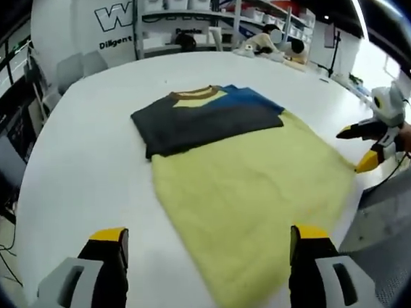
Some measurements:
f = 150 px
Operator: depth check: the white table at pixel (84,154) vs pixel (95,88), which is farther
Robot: pixel (95,88)
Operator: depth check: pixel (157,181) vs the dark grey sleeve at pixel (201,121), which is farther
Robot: dark grey sleeve at pixel (201,121)
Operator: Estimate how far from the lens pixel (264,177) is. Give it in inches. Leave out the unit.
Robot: 8.2
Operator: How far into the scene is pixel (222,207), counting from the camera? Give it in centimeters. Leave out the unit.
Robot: 17.6
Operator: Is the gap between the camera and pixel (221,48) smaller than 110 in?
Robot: Yep
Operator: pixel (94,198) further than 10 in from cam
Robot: Nope
